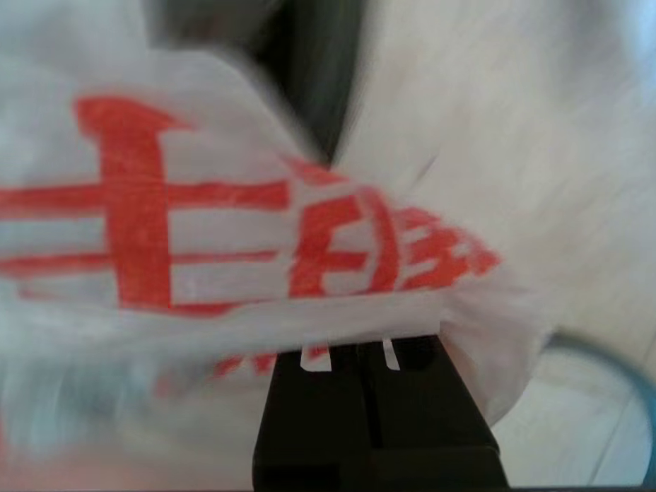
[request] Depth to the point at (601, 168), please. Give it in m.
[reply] Roughly 0.354m.
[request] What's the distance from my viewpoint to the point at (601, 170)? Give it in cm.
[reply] About 35.4cm.
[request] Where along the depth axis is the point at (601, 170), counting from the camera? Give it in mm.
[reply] The camera is 354mm from the point at (601, 170).
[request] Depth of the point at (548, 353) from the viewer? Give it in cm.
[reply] 39.7cm.
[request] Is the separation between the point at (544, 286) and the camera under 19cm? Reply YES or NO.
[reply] NO
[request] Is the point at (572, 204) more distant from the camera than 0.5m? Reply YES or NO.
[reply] NO
